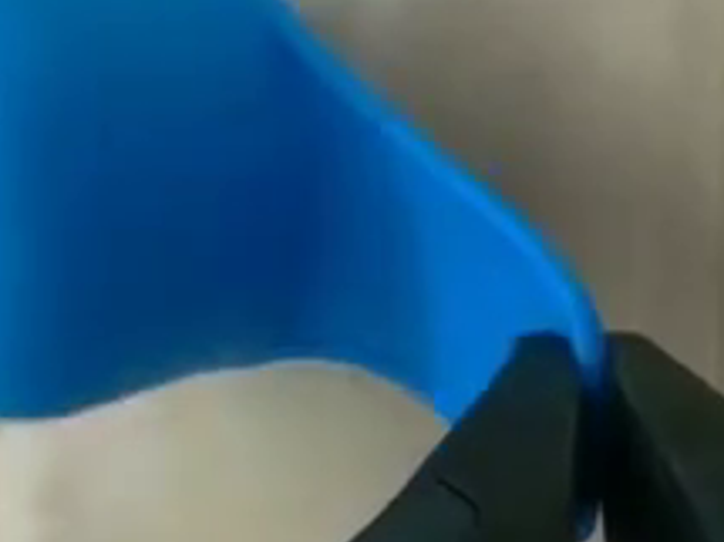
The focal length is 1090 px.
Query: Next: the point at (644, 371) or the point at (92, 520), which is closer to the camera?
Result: point at (644, 371)
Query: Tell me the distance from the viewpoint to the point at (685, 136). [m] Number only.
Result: 0.15
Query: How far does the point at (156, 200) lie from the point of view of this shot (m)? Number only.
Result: 0.13
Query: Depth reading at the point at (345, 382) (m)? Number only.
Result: 0.18
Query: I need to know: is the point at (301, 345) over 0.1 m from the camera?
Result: Yes.
